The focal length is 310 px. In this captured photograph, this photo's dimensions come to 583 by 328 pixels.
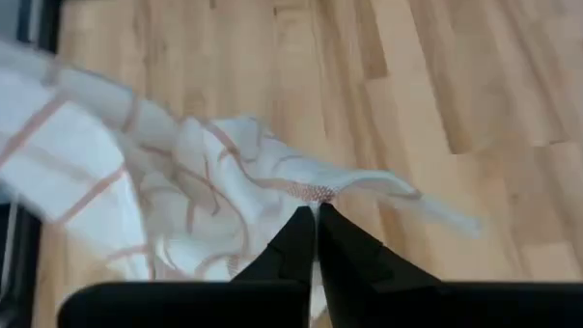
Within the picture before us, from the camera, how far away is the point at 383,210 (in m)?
0.353

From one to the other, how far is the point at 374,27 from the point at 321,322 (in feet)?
1.244

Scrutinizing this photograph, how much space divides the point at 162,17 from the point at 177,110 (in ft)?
0.547

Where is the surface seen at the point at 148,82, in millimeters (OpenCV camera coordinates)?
(-208, -118, 452)

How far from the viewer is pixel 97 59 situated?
0.477 m

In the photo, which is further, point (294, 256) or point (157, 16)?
point (157, 16)

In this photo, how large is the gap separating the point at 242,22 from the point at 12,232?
1.349 feet

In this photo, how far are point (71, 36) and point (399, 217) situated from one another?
0.564 m

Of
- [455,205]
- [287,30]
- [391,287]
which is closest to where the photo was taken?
[391,287]

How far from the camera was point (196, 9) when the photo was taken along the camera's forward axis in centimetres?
48.1

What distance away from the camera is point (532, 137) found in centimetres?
35.3

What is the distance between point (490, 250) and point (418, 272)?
0.330 metres

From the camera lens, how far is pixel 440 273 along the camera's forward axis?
1.075 feet

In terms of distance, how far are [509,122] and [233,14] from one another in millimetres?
397

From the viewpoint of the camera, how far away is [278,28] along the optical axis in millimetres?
449

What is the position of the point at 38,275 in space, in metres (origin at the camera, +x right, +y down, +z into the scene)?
(-0.315, 0.139, 0.379)

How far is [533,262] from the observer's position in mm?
319

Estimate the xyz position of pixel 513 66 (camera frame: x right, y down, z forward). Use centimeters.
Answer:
(27.1, -11.9, 38.1)

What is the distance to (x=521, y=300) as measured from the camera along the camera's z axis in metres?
0.035

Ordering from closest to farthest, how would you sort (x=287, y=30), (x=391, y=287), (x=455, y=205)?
1. (x=391, y=287)
2. (x=455, y=205)
3. (x=287, y=30)

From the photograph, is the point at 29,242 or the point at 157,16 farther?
the point at 157,16

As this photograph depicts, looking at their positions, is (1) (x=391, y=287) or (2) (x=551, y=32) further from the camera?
(2) (x=551, y=32)

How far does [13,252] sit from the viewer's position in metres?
0.373
